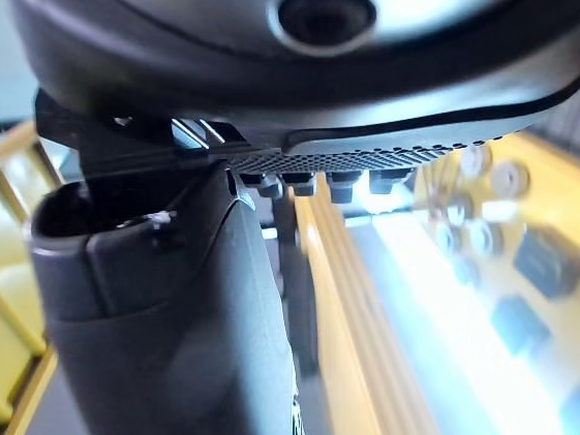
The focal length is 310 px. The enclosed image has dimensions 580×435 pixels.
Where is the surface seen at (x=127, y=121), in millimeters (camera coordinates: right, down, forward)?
(-32, -19, 63)

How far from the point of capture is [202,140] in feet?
0.238

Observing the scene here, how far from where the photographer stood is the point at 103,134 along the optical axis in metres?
0.063

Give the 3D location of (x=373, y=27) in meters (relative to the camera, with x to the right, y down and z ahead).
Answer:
(0.012, -0.028, 0.046)

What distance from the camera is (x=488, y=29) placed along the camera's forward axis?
0.046 meters

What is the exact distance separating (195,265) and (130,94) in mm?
32

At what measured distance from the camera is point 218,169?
7.2 centimetres

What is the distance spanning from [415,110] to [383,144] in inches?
0.62

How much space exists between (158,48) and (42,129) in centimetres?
3.4

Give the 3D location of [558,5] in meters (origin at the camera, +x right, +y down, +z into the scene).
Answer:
(0.038, -0.030, 0.044)

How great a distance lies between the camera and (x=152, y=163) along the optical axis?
0.212ft

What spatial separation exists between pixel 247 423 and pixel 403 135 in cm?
7.1

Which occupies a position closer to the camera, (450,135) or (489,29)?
(489,29)

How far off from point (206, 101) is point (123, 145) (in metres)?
0.022

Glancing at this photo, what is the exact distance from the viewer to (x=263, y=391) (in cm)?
7.4

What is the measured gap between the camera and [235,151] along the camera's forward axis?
0.244 ft

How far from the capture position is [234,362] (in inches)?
2.53

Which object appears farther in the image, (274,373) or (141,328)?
(274,373)

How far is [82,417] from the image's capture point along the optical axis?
59mm

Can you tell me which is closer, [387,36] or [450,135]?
[387,36]
